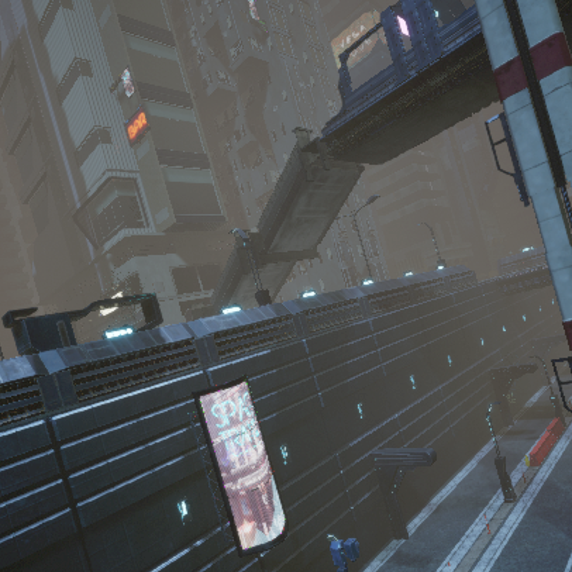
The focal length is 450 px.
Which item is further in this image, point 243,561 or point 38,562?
point 243,561

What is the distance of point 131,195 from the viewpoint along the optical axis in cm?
4175

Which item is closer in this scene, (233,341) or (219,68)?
(233,341)

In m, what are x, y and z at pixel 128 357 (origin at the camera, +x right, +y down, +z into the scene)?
(-5.82, 2.71, 16.71)

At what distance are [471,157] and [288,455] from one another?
234 ft

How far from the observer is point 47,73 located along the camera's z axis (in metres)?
45.3

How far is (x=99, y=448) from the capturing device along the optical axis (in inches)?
571

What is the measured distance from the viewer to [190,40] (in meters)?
57.7

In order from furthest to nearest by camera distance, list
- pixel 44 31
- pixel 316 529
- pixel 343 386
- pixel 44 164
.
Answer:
pixel 44 164 > pixel 44 31 > pixel 343 386 > pixel 316 529

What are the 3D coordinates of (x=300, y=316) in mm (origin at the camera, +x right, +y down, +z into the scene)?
(789, 1670, 23430)

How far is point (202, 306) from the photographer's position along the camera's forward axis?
32.6 m

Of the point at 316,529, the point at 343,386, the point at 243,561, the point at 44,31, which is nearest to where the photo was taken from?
the point at 243,561

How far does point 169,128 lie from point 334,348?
28631 mm

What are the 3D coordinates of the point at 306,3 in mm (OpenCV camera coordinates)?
(2611, -34208, 59383)

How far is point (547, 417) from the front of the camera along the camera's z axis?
35295 mm

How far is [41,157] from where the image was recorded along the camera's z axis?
49.1m

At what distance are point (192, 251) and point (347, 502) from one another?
2882cm

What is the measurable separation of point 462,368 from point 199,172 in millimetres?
29080

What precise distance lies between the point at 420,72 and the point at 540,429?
2808 cm

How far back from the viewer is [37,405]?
14312mm

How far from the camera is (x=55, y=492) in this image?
13.3 meters

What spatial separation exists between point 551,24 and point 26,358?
65.4 feet
